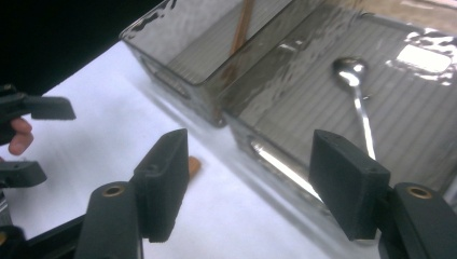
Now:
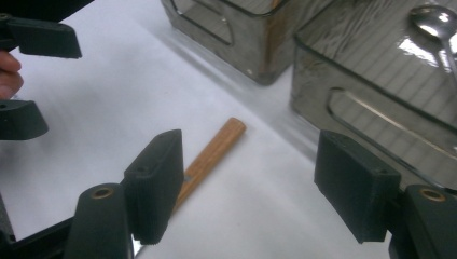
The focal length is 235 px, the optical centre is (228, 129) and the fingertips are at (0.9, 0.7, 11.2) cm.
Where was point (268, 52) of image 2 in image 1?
[213, 105]
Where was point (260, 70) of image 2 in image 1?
[214, 116]
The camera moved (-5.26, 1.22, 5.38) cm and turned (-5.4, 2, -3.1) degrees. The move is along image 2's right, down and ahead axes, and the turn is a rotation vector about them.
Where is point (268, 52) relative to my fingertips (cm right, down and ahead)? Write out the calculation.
In image 1: (213, 105)
Lens distortion: small
Corrected for the turn = (213, 105) rotated by (5.4, -2, 3.1) degrees = (206, 81)
Shift in x = 206 − 268 = -62 px
Pixels from centre = 206 − 228 = -22 px
Depth = (focal length × move right − pixels from centre × move ahead) ÷ shift = (235 × (-5.26) − (-22) × 5.38) ÷ (-62) = (-1236.1 − (-118.36)) ÷ (-62) = -1117.74 ÷ (-62) = 18.0 cm
Right of the camera = (x − centre x) × depth ÷ focal length = (268 − 228) × 18.0 ÷ 235 = 3.1 cm
Down from the camera = (y − centre y) × depth ÷ focal length = (52 − 129) × 18.0 ÷ 235 = -5.9 cm
From the fingertips = (right, down, depth) − fingertips = (3.1, -5.9, 18.0) − (0.9, 0.7, 11.2) = (2.2, -6.6, 6.8) cm
Between the fingers? no
